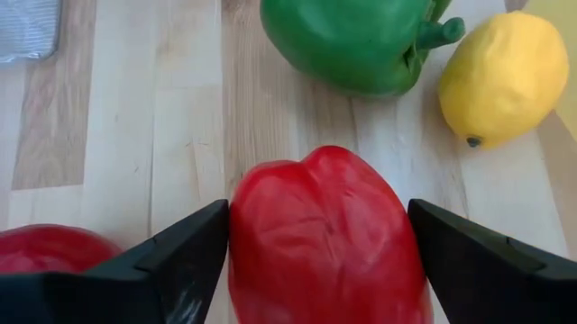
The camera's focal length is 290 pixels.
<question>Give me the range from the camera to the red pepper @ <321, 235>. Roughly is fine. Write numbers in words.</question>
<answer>three inches</answer>
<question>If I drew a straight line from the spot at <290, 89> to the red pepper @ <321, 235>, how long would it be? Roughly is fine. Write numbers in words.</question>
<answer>four inches</answer>
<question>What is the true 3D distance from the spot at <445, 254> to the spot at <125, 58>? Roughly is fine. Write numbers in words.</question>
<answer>eight inches</answer>
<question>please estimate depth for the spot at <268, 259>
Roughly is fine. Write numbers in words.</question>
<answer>four inches</answer>
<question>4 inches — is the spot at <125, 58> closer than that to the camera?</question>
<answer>no</answer>
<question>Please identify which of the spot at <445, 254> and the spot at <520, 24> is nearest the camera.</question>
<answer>the spot at <445, 254></answer>
